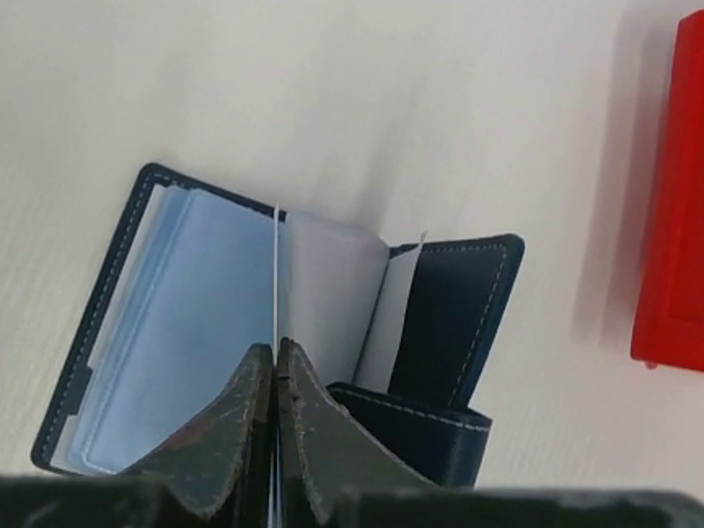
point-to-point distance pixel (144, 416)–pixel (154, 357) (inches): 0.7
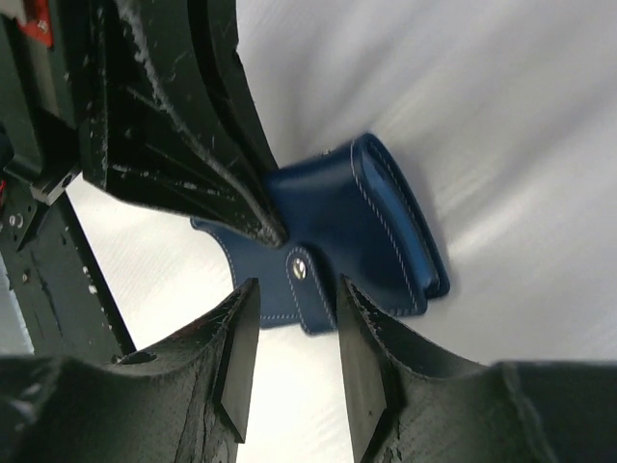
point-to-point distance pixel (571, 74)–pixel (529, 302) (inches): 3.2
